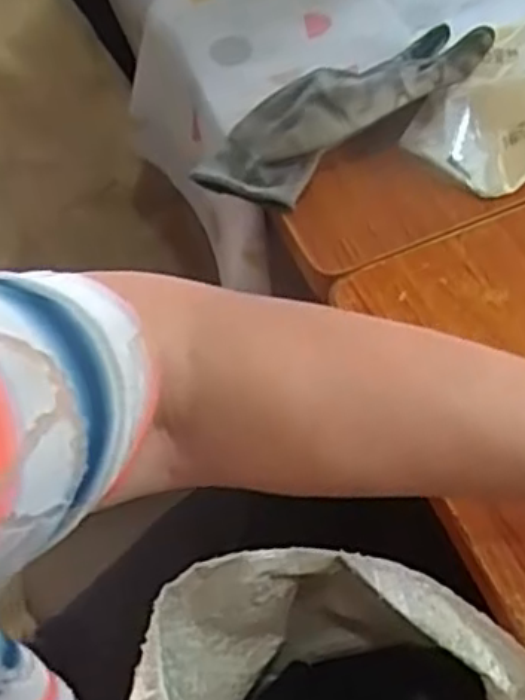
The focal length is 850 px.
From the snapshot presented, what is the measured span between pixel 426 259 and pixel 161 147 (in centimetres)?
30.5

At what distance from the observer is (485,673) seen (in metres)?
0.36

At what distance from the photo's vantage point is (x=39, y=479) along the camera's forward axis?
0.26m

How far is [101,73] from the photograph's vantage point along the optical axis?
0.85 metres

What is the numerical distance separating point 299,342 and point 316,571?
0.418 ft

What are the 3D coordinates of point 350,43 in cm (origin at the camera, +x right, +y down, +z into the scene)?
(6.8, -23.6, 64.4)

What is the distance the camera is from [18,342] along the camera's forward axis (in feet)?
0.85

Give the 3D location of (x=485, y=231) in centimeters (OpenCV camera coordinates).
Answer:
(14.1, -7.5, 52.1)

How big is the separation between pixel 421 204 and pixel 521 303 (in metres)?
0.09

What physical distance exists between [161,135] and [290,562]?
0.44m

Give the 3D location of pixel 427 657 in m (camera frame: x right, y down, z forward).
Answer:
(0.097, 0.179, 0.490)

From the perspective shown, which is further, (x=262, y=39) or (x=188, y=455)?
(x=262, y=39)

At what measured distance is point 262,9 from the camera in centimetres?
67.1

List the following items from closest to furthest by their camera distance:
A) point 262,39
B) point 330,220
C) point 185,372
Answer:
point 185,372 → point 330,220 → point 262,39

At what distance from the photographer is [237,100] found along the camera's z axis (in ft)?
2.10

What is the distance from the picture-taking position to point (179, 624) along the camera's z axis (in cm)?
41.8

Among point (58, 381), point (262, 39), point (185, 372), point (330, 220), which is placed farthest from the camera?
point (262, 39)

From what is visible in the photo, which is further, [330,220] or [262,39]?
[262,39]

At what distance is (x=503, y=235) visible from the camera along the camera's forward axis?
0.52 metres

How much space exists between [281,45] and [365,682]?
0.45m

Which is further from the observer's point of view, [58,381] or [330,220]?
[330,220]

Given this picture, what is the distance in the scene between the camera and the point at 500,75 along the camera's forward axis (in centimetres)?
54.0

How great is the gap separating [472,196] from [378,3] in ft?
0.70
